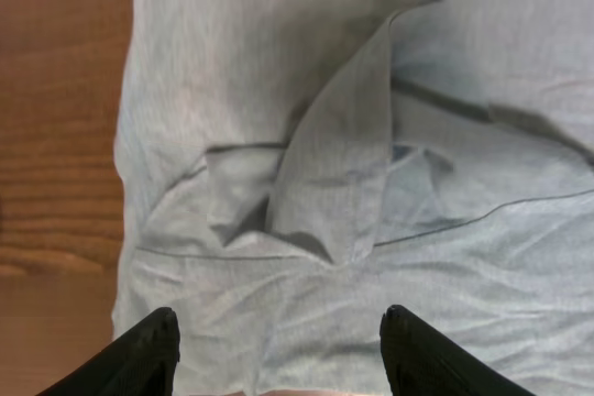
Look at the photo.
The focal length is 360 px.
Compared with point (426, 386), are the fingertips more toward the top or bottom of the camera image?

Top.

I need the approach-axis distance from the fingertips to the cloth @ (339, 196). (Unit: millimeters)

~104 mm.

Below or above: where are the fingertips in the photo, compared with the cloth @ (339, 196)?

Below.

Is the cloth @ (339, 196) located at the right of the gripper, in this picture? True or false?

True.

